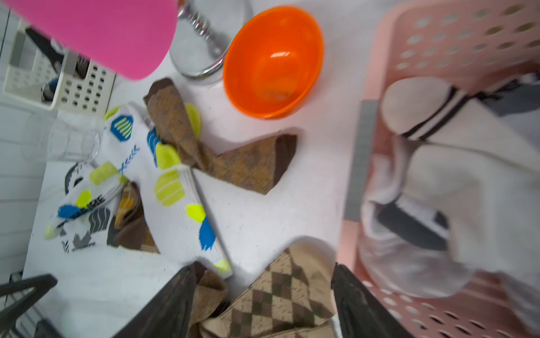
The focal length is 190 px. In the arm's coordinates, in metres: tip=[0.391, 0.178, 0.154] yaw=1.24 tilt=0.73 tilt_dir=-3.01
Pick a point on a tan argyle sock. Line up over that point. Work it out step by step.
Tan argyle sock: pixel (283, 308)
Spot straight below the gripper: (306, 236)
Error right in the image ≈ -0.027 m
Error up in the image ≈ -0.073 m
Image right, in the arm's axes = (cos(yaw), sin(yaw)) = (cos(1.24), sin(1.24)) = (0.325, 0.946)
Image up, in the arm's axes = (-sin(yaw), cos(yaw)) = (-0.946, 0.325)
Move = error right × image right + error up × image up = -0.027 × (0.325, 0.946) + (-0.073) × (-0.946, 0.325) = (0.060, -0.049) m
New position = tip + move = (0.391, 0.178) + (0.060, -0.049) = (0.451, 0.129) m
Length of the move = √(0.060² + (-0.049)²) = 0.077 m
Already lined up (within 0.02 m)? 0.077 ≥ 0.02, so no
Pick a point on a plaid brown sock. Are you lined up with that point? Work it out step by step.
Plaid brown sock: pixel (254, 166)
Spot straight below the gripper: (306, 236)
Error right in the image ≈ -0.055 m
Error up in the image ≈ 0.076 m
Image right, in the arm's axes = (cos(yaw), sin(yaw)) = (cos(1.24), sin(1.24)) = (0.325, 0.946)
Image up, in the arm's axes = (-sin(yaw), cos(yaw)) = (-0.946, 0.325)
Move = error right × image right + error up × image up = -0.055 × (0.325, 0.946) + 0.076 × (-0.946, 0.325) = (-0.090, -0.027) m
New position = tip + move = (0.391, 0.178) + (-0.090, -0.027) = (0.301, 0.151) m
Length of the move = √((-0.090)² + (-0.027)²) = 0.094 m
Lined up (within 0.02 m)? 0.094 ≥ 0.02, so no
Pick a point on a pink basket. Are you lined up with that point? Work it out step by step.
Pink basket: pixel (469, 42)
Spot straight below the gripper: (306, 236)
Error right in the image ≈ 0.136 m
Error up in the image ≈ 0.147 m
Image right, in the arm's axes = (cos(yaw), sin(yaw)) = (cos(1.24), sin(1.24)) = (0.325, 0.946)
Image up, in the arm's axes = (-sin(yaw), cos(yaw)) = (-0.946, 0.325)
Move = error right × image right + error up × image up = 0.136 × (0.325, 0.946) + 0.147 × (-0.946, 0.325) = (-0.095, 0.176) m
New position = tip + move = (0.391, 0.178) + (-0.095, 0.176) = (0.296, 0.354) m
Length of the move = √((-0.095)² + 0.176²) = 0.200 m
Lined up (within 0.02 m)? 0.200 ≥ 0.02, so no
